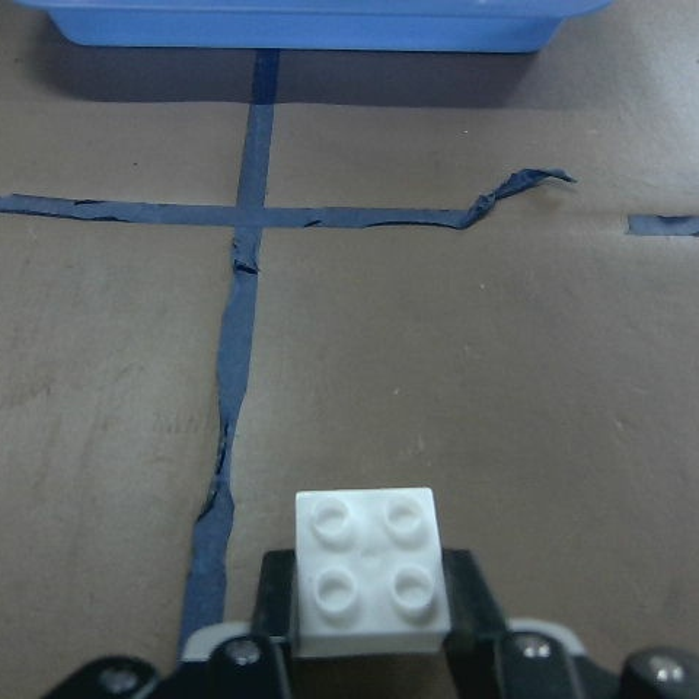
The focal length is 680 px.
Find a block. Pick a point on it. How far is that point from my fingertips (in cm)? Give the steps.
Where the fingertips would meet: at (368, 593), depth ≈ 16.0 cm
Block: at (372, 597), depth ≈ 13.8 cm
Ahead = object depth − fingertip depth = 13.8 − 16.0 = -2.2 cm
Right of the fingertips ≈ -0.1 cm
Down from the fingertips ≈ -0.7 cm
Total distance = √(ahead² + right² + down²) = √((-2.2)² + (-0.1)² + (-0.7)²) = 2.3 cm
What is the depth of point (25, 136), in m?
0.266
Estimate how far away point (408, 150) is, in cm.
26.2
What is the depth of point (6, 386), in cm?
19.8
